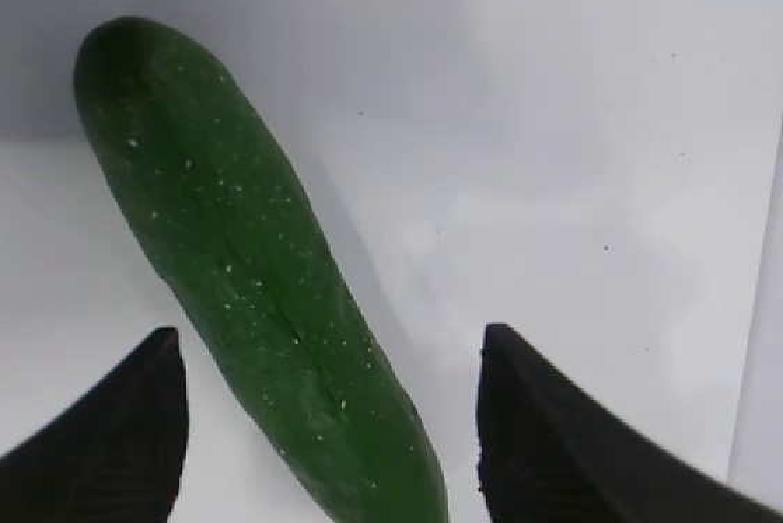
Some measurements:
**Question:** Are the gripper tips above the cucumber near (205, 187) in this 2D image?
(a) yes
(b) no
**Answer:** b

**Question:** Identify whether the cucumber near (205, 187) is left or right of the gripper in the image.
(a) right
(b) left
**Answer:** b

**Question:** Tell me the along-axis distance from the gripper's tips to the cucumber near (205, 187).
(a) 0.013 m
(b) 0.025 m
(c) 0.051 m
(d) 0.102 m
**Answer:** c

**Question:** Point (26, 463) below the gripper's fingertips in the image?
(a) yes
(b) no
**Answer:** a

